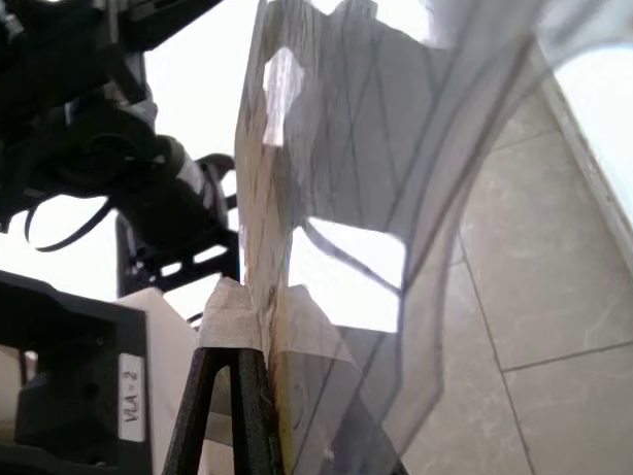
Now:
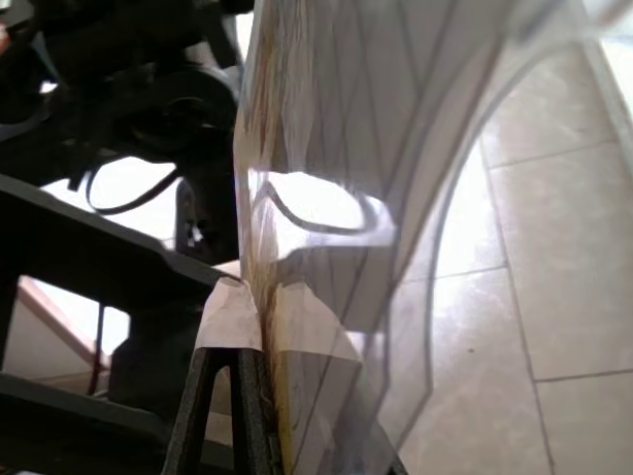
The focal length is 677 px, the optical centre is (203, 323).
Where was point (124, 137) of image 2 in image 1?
[51, 176]
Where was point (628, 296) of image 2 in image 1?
[584, 278]
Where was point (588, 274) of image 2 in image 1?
[544, 260]
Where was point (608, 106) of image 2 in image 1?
[548, 95]
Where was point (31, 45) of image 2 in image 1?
out of view
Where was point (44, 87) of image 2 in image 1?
out of view
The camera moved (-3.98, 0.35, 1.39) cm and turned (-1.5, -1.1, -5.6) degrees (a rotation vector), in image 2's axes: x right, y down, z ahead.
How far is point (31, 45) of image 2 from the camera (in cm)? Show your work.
In image 1: out of view, so can't triangulate
Depth by eye ≈ 49.7 cm
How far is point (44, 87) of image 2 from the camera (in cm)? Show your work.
In image 1: out of view, so can't triangulate
Depth by eye ≈ 53.0 cm
